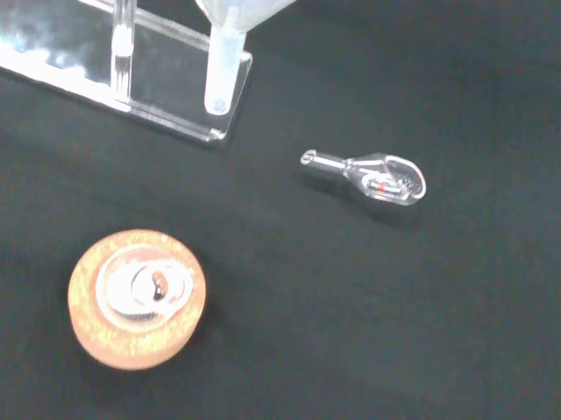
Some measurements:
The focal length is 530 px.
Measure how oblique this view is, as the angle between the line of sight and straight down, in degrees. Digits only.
33
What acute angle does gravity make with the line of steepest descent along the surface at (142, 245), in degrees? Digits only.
59
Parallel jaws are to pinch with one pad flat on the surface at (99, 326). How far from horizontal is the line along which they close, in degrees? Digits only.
67
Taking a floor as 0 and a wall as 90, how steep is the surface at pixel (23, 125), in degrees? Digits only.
0
